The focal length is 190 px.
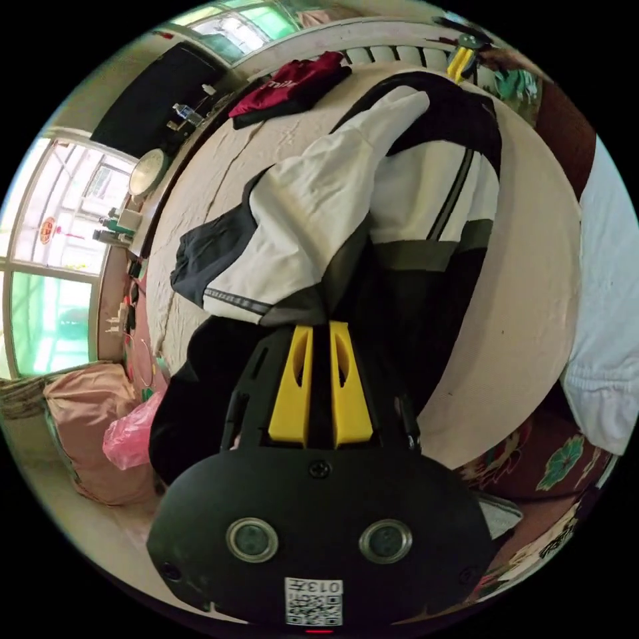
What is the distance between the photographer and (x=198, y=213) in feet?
1.323

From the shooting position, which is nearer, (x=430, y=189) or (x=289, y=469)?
(x=289, y=469)

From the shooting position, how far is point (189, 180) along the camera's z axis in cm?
48.4

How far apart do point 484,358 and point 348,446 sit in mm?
209

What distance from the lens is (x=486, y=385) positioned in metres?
0.163

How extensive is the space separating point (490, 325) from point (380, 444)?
0.209 m

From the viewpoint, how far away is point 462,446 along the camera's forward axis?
16.6 centimetres

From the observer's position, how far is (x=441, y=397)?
0.185m

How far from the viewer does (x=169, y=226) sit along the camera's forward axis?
0.494 m

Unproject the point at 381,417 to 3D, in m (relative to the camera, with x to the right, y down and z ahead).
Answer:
(0.023, 0.037, 0.067)

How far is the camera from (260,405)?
6.9cm

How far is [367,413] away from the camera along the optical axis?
2.70 inches

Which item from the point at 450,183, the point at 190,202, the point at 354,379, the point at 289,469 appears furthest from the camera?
the point at 190,202

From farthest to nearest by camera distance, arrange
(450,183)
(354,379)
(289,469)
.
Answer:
(450,183) > (354,379) > (289,469)

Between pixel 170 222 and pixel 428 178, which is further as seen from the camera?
pixel 170 222

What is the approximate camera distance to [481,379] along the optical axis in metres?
0.167

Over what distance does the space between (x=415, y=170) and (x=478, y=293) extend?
0.157m

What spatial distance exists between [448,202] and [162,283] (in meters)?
0.722

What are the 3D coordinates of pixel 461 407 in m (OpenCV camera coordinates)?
(0.166, 0.099, 0.174)

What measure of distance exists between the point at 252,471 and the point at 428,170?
0.893 ft

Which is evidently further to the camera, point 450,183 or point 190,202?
point 190,202

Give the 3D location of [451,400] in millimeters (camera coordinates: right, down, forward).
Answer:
(153, 90, 180)

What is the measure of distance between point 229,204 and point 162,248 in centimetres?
39.7
